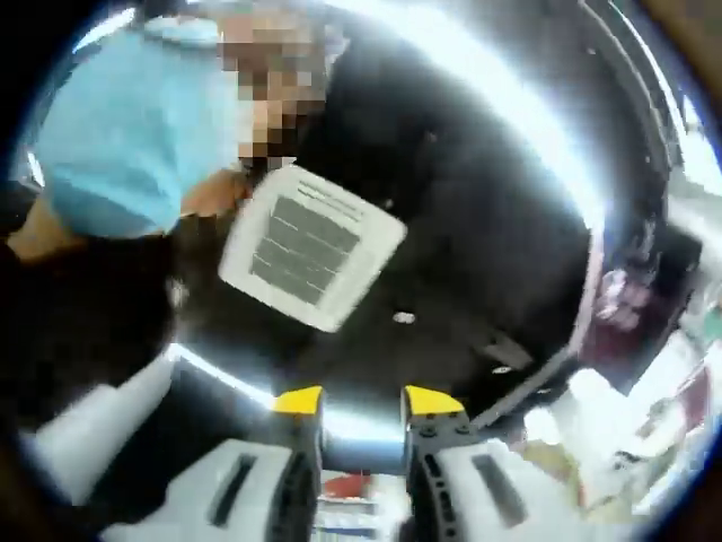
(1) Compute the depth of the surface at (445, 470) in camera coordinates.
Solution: around 45 millimetres
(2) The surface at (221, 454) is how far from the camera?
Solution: around 45 millimetres
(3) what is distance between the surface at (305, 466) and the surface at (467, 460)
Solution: around 47 millimetres
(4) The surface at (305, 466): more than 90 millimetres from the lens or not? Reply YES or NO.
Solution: NO
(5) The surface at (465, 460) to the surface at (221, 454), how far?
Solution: around 69 millimetres
